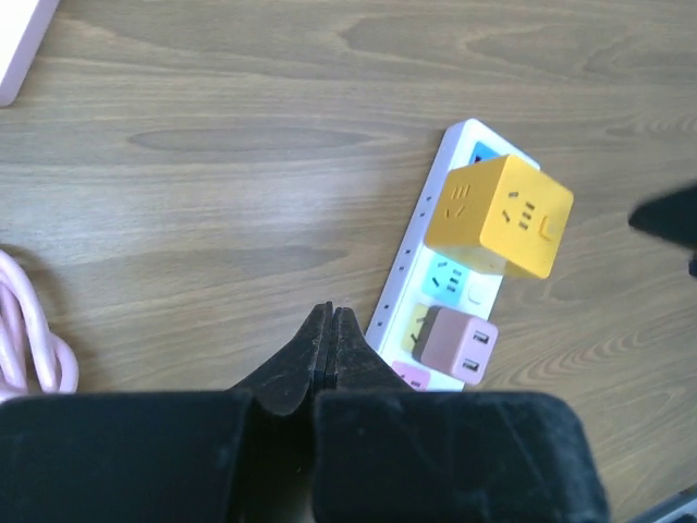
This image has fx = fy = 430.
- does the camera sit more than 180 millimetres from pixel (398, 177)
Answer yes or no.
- yes
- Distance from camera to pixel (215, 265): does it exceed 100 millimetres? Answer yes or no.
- yes
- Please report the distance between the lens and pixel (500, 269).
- About 271 millimetres from the camera.
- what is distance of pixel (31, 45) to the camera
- Somewhere near 214 millimetres.
